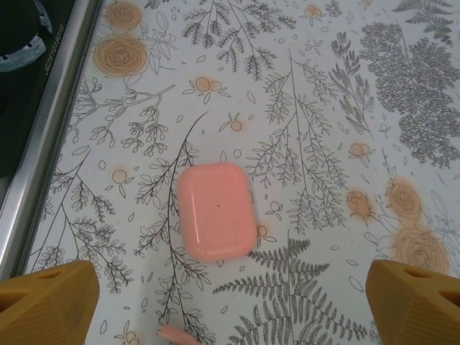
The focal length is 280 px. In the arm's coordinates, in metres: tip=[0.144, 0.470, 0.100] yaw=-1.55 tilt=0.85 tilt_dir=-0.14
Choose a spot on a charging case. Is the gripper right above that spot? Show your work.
Charging case: at (216, 210)
Going straight down, the gripper lands at: (206, 279)
Gap right in the image: about 0.004 m
Gap up in the image: about 0.038 m
Image right, in the arm's axes = (cos(yaw), sin(yaw)) = (cos(-1.55), sin(-1.55)) = (0.021, -1.000)
Image up, in the arm's axes = (-sin(yaw), cos(yaw)) = (1.000, 0.021)
Move = gap right * image right + gap up * image up = 0.004 * (0.021, -1.000) + 0.038 * (1.000, 0.021) = (0.038, -0.003) m
Target = tip + move = (0.144, 0.470) + (0.038, -0.003) = (0.182, 0.467) m
Distance to move = sqrt(0.038^2 + (-0.003)^2) = 0.038 m
Lined up (within 0.02 m)? 0.038 >= 0.02, so no
